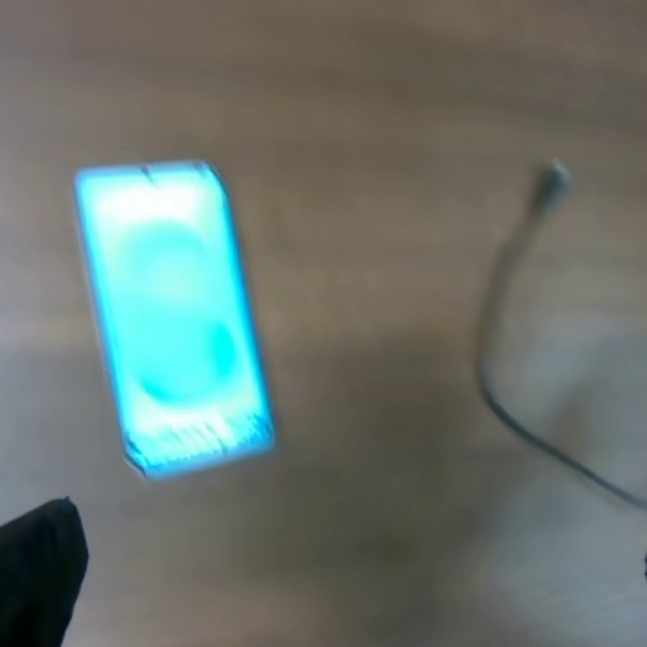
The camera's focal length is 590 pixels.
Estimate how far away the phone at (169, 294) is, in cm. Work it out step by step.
Physical size ≈ 15.7 cm
Edges: (144, 165), (203, 467)
Apparent size = sqrt((203 - 144)^2 + (467 - 165)^2) = 308 px
Depth = focal length * physical size / apparent size = 590 * 15.7 / 308 = 30.1 cm
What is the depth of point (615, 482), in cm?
40.1
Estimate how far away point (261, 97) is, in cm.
32.7
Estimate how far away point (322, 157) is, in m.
0.34
